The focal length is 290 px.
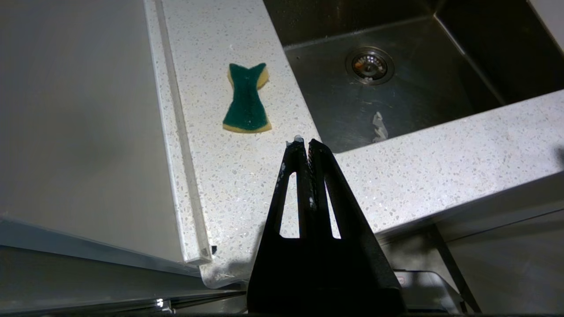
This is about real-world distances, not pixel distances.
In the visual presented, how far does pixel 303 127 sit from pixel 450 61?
53.5 cm

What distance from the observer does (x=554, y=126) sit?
34.4cm

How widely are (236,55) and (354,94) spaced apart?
13.20 inches

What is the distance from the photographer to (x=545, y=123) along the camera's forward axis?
13.61 inches

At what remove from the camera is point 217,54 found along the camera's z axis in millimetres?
369

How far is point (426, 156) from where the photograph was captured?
327mm

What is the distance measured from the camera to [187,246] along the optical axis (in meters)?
0.25

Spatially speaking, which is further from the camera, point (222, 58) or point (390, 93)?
point (390, 93)

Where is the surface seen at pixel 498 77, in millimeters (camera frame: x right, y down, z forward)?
(477, -192, 606)

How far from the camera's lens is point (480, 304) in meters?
0.94

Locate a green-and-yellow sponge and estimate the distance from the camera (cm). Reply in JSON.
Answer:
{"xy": [246, 101], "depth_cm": 32.6}

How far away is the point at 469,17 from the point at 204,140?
667mm

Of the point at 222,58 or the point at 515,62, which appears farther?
the point at 515,62

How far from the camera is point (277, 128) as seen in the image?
1.091 ft

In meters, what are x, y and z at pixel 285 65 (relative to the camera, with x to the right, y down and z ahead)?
(0.008, -0.131, 0.372)

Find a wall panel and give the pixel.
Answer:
[79,132]

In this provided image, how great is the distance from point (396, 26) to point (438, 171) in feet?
1.73

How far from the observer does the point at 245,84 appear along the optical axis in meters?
0.34
